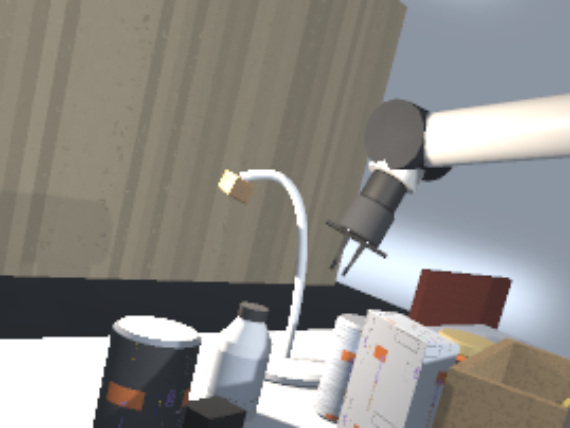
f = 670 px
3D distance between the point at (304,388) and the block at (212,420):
9.6 inches
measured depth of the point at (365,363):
24.0 inches
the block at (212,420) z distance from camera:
25.4 inches
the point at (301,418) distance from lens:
30.1 inches
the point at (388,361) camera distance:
22.9 inches
